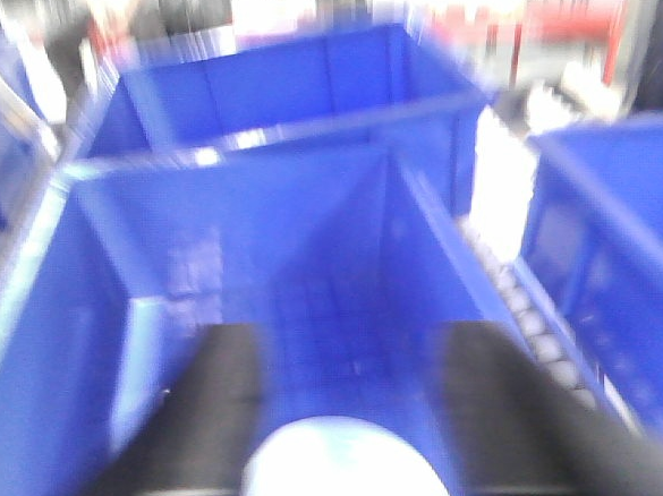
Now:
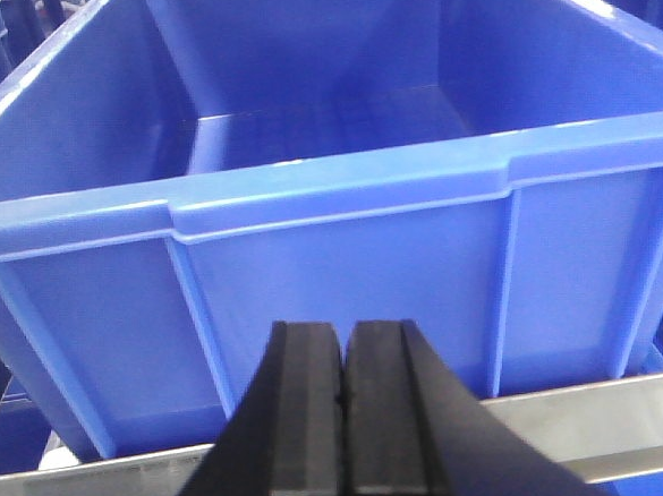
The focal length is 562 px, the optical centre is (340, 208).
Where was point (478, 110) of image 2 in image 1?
[417, 339]
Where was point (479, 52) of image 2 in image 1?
[420, 292]
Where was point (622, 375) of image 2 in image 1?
out of view
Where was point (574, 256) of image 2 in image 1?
out of view
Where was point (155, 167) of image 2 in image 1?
[81, 392]
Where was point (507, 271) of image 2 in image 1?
out of view
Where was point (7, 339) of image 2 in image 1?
out of view
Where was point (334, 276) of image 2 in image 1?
out of view
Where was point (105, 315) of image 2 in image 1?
out of view
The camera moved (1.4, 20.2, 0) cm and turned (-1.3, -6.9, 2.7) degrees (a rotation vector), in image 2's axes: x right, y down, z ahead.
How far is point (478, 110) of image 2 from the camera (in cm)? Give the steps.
Same point in image 1: (417, 339)
Lens distortion: small
With the camera's turn undone = (417, 339) rotated by (1.3, 6.9, -2.7) degrees = (493, 323)
Parallax in y = 323 - 110 = 213 px
Pixels from centre = 323 - 208 = 115 px
Depth = (focal length · move down - pixels from centre · move ahead) / parallax = (562 · 20.2 - 115 · 0) / 213 = (11352.4 - 0) / 213 = 11352.4 / 213 = 53.3 cm
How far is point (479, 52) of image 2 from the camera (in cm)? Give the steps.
Same point in image 1: (420, 292)
Lens distortion: small
With the camera's turn undone = (420, 292) rotated by (1.3, 6.9, -2.7) degrees = (494, 275)
Parallax in y = 275 - 52 = 223 px
Pixels from centre = 275 - 208 = 67 px
Depth = (focal length · move down - pixels from centre · move ahead) / parallax = (562 · 20.2 - 67 · 0) / 223 = (11352.4 - 0) / 223 = 11352.4 / 223 = 50.9 cm
